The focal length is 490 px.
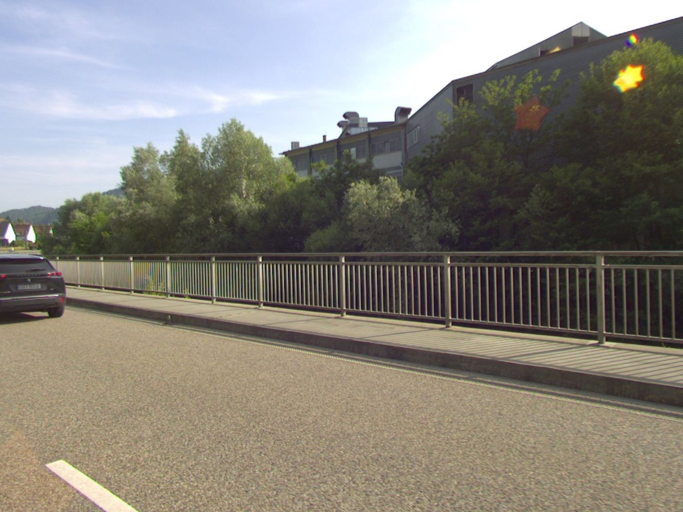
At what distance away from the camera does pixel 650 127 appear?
24.4m

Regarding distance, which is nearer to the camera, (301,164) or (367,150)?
(367,150)

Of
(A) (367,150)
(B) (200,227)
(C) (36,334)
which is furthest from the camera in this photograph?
(A) (367,150)

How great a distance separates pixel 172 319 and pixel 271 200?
37074 millimetres

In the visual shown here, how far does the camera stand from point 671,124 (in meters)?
23.6

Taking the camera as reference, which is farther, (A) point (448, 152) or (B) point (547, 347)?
(A) point (448, 152)

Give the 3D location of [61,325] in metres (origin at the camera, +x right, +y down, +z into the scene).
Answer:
(-6.06, 1.47, 10.68)

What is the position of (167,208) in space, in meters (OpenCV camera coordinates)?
(-17.93, -4.75, 50.83)

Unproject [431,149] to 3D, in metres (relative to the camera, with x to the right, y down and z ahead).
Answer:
(7.05, -8.15, 38.86)

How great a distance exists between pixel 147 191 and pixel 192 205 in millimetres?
11486

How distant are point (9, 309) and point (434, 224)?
2477 centimetres

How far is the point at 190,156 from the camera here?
147 ft

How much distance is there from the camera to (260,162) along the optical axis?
43.4m

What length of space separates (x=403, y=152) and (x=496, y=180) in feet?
88.0

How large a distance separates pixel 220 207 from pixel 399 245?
25.3m

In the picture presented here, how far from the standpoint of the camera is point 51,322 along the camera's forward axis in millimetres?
11270

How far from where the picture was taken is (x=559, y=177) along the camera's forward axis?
26.2 meters

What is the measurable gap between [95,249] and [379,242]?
54.4m

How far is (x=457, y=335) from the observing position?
1238 inches

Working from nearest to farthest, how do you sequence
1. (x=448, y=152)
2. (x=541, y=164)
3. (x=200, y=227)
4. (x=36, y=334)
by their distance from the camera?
(x=36, y=334) → (x=448, y=152) → (x=541, y=164) → (x=200, y=227)

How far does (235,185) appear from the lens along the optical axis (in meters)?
40.9

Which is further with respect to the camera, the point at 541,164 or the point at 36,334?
the point at 541,164

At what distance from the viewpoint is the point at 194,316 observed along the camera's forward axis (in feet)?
33.9
